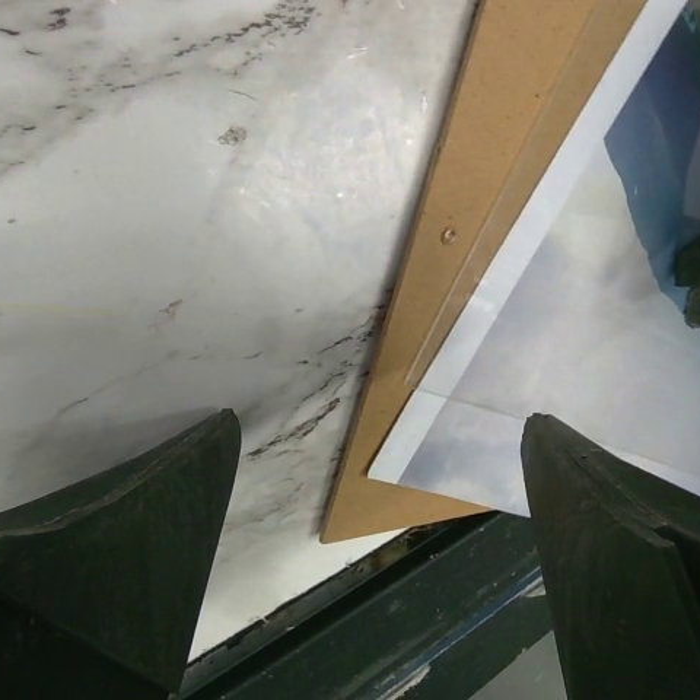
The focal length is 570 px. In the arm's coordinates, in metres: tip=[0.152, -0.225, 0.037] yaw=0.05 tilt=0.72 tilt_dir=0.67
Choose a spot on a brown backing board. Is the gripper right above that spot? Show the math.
Brown backing board: pixel (538, 54)
Going straight down, the gripper lands at: (334, 388)
Gap right in the picture ≈ 0.066 m
Gap up in the picture ≈ 0.087 m
Picture right, in the arm's axes = (cos(yaw), sin(yaw)) = (cos(0.05), sin(0.05)) = (0.999, 0.050)
Picture up, in the arm's axes = (-sin(yaw), cos(yaw)) = (-0.050, 0.999)
Move = gap right · picture right + gap up · picture up = 0.066 · (0.999, 0.050) + 0.087 · (-0.050, 0.999) = (0.062, 0.090) m
Target = tip + move = (0.152, -0.225) + (0.062, 0.090) = (0.214, -0.135) m
Length of the move = √(0.062² + 0.090²) = 0.109 m
Lined up (within 0.02 m)? 0.109 ≥ 0.02, so no
